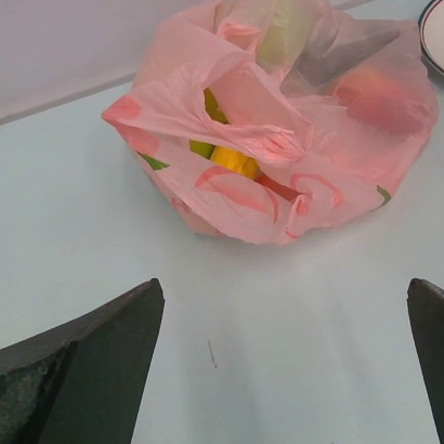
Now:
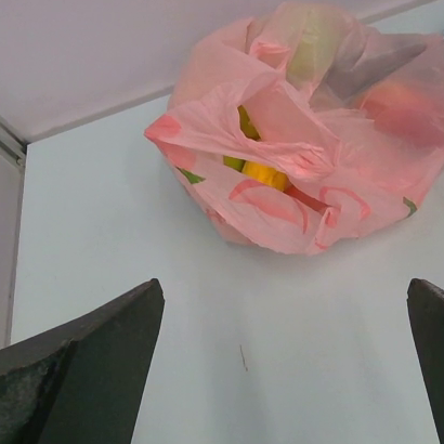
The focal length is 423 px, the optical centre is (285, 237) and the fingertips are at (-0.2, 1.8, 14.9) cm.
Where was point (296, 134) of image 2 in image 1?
[265, 118]
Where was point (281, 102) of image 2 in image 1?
[249, 84]
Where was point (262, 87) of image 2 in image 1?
[230, 68]
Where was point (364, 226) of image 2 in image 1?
[337, 215]
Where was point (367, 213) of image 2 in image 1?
[340, 201]
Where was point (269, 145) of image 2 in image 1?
[236, 128]
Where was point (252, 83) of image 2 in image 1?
[219, 63]
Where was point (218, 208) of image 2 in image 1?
[183, 196]
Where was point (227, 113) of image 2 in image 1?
[192, 93]
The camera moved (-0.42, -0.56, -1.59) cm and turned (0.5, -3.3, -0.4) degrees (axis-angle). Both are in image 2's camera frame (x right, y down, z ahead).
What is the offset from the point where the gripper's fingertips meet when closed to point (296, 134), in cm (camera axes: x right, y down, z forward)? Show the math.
In image 1: (265, 118)
Lens distortion: small
With the camera's turn undone = (265, 118) rotated by (-0.5, 3.3, 0.4) degrees = (290, 122)
Shift in y = 122 - 134 = -12 px
Pixels from centre = 122 - 237 = -115 px
Depth = (focal length * move down - pixels from centre * move ahead) / shift = (423 * (-0.56) - (-115) * (-1.59)) / (-12) = (-236.88 - 182.85) / (-12) = -419.73 / (-12) = 35.0 cm
Right of the camera = (x - centre x) * depth / focal length = (296 - 285) * 35.0 / 423 = 0.9 cm
Down from the camera = (y - centre y) * depth / focal length = (134 - 237) * 35.0 / 423 = -8.5 cm
Offset = (right, down, depth) - fingertips = (0.9, -8.5, 35.0) - (-0.2, 1.8, 14.9) = (1.1, -10.3, 20.1) cm
Between the fingers? no
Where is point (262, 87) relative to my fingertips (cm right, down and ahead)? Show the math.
In image 1: (230, 68)
Lens distortion: small
With the camera's turn undone = (230, 68) rotated by (-0.5, 3.3, 0.4) degrees = (256, 73)
Shift in y = 73 - 87 = -14 px
Pixels from centre = 73 - 237 = -164 px
Depth = (focal length * move down - pixels from centre * move ahead) / shift = (423 * (-0.56) - (-164) * (-1.59)) / (-14) = (-236.88 - 260.76) / (-14) = -497.64 / (-14) = 35.5 cm
Right of the camera = (x - centre x) * depth / focal length = (262 - 285) * 35.5 / 423 = -1.9 cm
Down from the camera = (y - centre y) * depth / focal length = (87 - 237) * 35.5 / 423 = -12.6 cm
Offset = (right, down, depth) - fingertips = (-1.9, -12.6, 35.5) - (-0.2, 1.8, 14.9) = (-1.7, -14.4, 20.6) cm
Between the fingers? no
